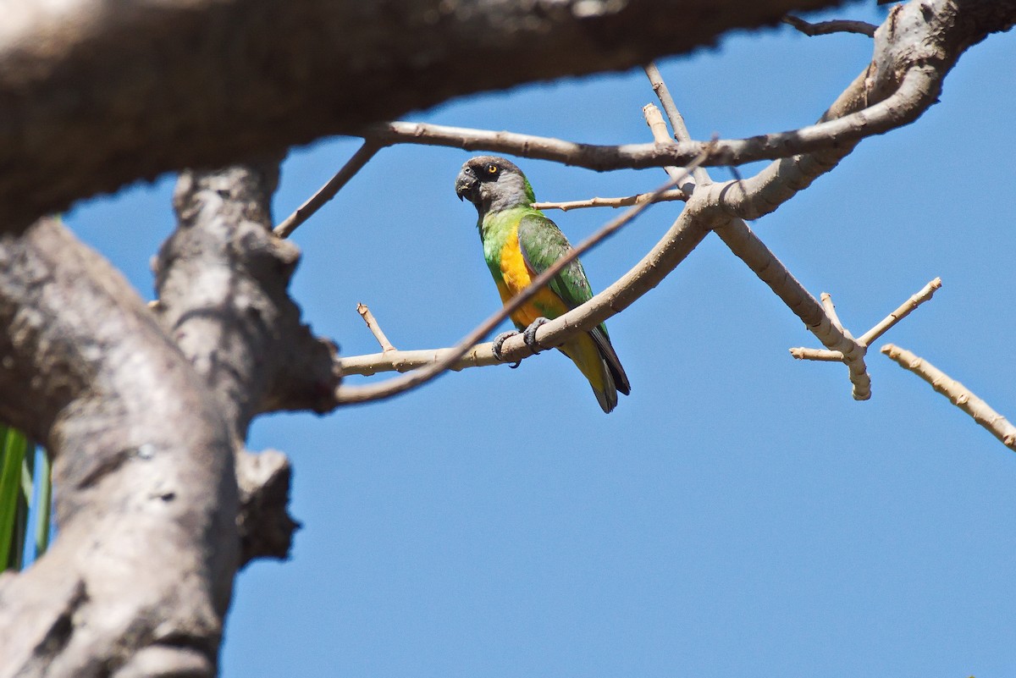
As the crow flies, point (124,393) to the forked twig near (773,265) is 0.592 m.
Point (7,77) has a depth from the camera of 0.645 m.
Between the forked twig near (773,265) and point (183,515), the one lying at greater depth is the forked twig near (773,265).
